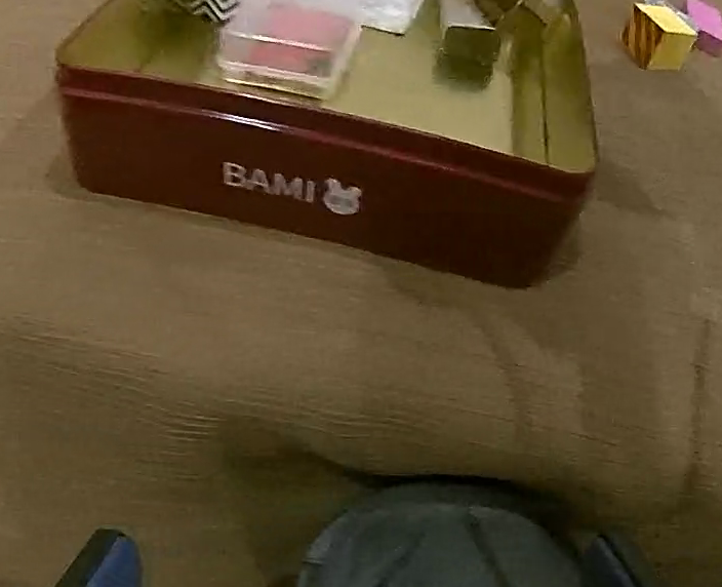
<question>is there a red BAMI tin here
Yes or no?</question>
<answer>Yes.</answer>
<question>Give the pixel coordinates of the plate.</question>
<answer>Can't see any plate.</answer>
